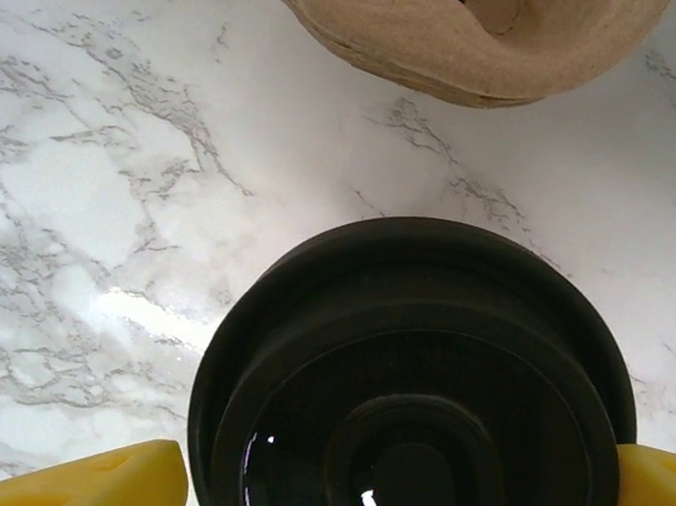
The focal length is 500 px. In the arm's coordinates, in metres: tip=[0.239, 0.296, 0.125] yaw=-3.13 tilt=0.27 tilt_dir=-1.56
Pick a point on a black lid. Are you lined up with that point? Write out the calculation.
Black lid: at (412, 404)
Going straight down, the gripper lands at: (394, 467)
Error right in the image ≈ 0.003 m
Error up in the image ≈ 0.016 m
Image right, in the arm's axes = (cos(yaw), sin(yaw)) = (cos(-3.13), sin(-3.13)) = (-1.000, -0.012)
Image up, in the arm's axes = (-sin(yaw), cos(yaw)) = (0.012, -1.000)
Move = error right × image right + error up × image up = 0.003 × (-1.000, -0.012) + 0.016 × (0.012, -1.000) = (-0.003, -0.016) m
Target = tip + move = (0.239, 0.296) + (-0.003, -0.016) = (0.236, 0.280) m
Length of the move = √((-0.003)² + (-0.016)²) = 0.016 m
Lined up (within 0.02 m)? 0.016 < 0.02, so yes
